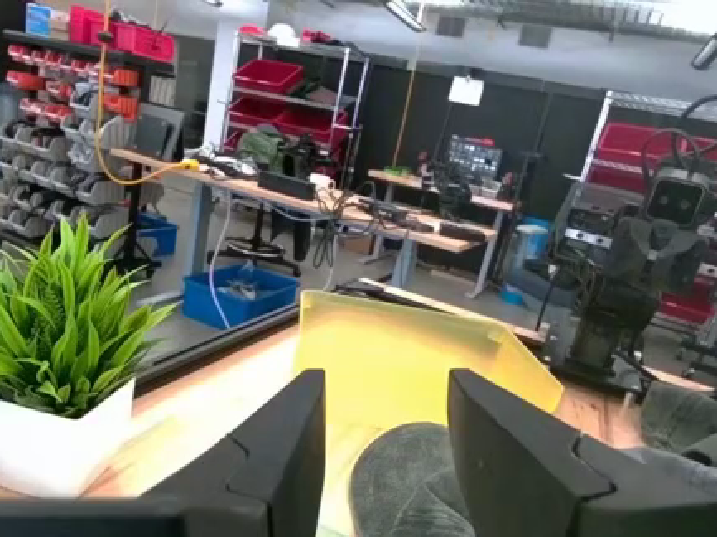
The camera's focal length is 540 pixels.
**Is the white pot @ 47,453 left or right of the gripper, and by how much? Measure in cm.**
left: 18.6

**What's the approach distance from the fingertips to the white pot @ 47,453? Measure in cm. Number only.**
17.2

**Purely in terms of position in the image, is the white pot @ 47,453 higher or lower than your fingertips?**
lower

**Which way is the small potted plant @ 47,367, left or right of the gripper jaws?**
left

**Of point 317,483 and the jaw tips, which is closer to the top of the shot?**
the jaw tips

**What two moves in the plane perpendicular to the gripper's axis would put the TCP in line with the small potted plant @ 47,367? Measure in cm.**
left: 17.0, down: 7.5

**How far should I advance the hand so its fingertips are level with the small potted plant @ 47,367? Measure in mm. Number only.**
163

